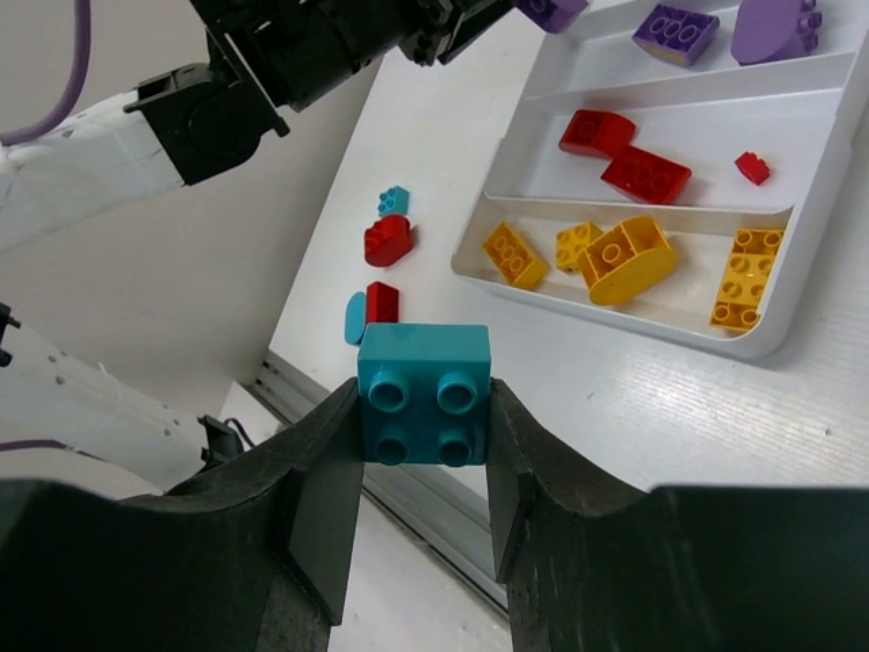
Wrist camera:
1. Tell me if the tray located at (792, 112) is up or down from the teal lego located at (424, 372) in this photo.
Up.
2. Is the measured width of the teal lego located at (424, 372) below 0.5 in? True or false?
False.
3. Would getting the teal lego located at (424, 372) to the tray located at (792, 112) involve moving it closer to the camera or farther from the camera?
Farther.
